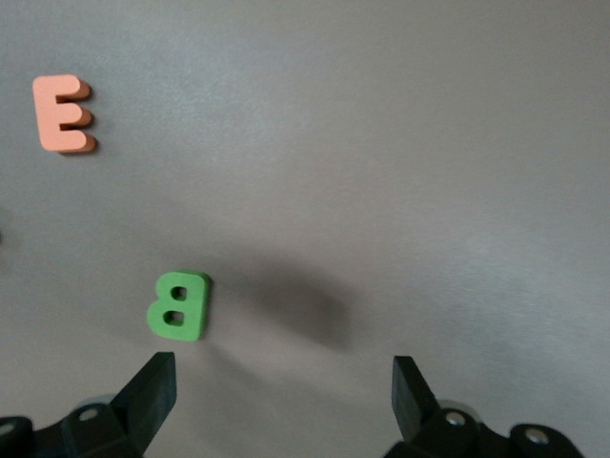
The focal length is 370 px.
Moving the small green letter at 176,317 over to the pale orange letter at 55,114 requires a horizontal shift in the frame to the left.
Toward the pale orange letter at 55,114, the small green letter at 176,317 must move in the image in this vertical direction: up.
